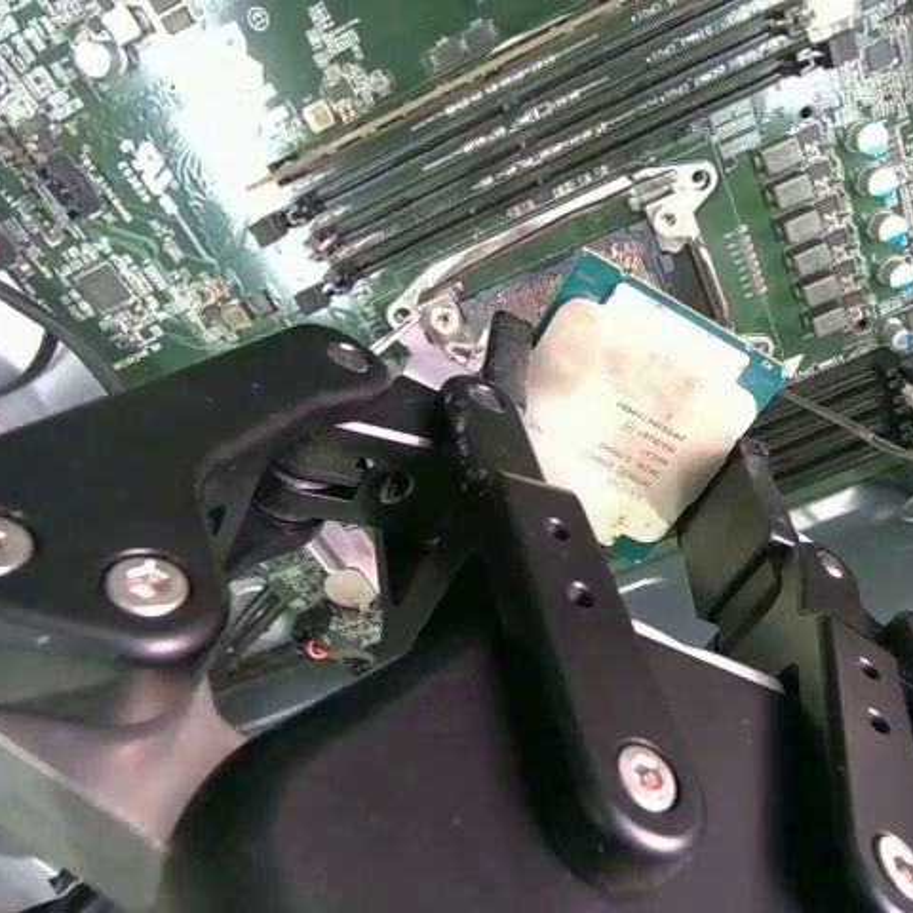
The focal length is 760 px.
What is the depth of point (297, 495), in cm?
9.9
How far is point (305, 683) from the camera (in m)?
0.306
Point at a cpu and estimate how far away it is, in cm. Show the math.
Location: (662, 404)
Edges: (531, 356), (718, 468)
Apparent span = sqrt((718 - 531)**2 + (468 - 356)**2) = 218 px
True span ~ 4.2 cm
Distance from the camera = focal length * true span / apparent span = 760 * 4.2 / 218 = 14.6 cm
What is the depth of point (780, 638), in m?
0.107
